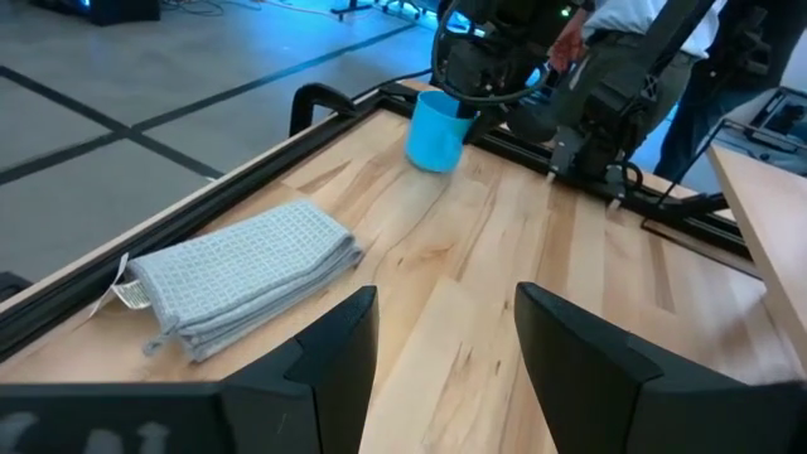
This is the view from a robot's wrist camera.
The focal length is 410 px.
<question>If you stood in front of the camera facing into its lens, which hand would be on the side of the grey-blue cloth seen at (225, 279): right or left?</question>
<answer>right</answer>
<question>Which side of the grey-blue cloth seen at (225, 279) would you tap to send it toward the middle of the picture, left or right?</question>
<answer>left</answer>
